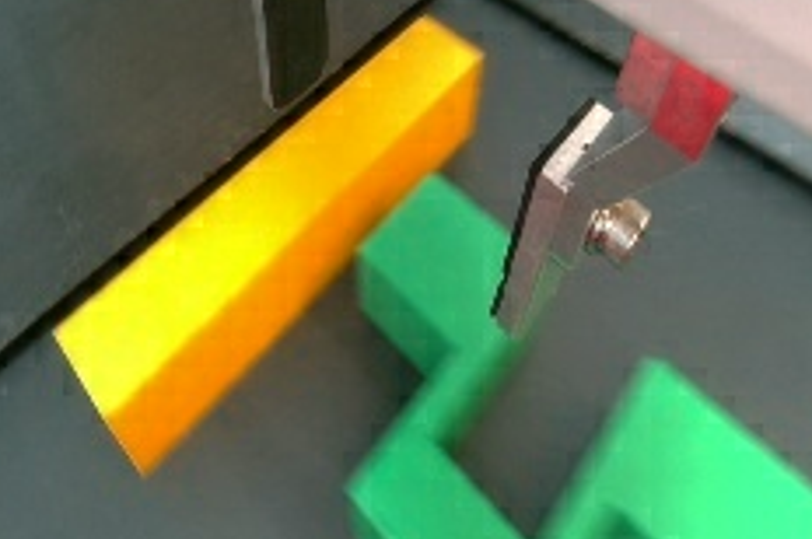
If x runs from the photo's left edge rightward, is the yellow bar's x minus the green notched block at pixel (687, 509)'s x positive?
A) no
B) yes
A) no
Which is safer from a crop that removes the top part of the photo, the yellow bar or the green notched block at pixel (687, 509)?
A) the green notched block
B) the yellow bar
A) the green notched block
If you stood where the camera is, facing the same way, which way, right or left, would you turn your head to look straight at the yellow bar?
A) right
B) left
B) left
